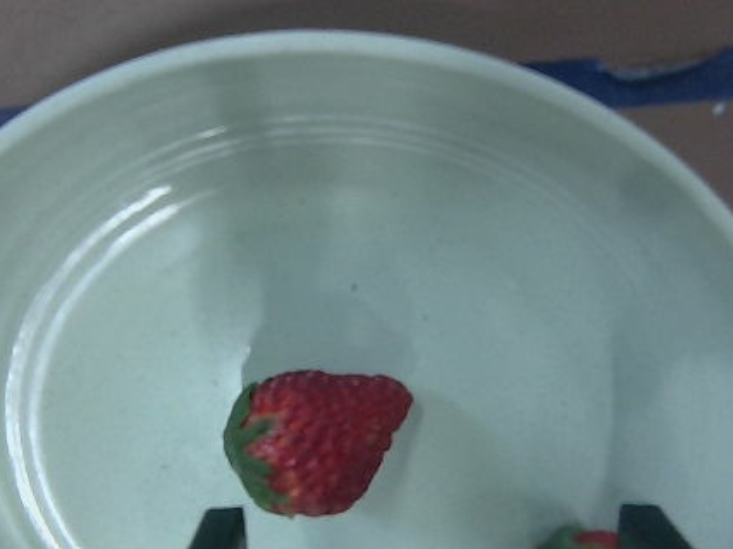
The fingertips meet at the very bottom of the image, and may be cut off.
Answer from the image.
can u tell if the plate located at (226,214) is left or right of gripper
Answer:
Left
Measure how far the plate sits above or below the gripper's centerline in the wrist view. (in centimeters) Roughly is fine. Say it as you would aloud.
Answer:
Six centimetres up
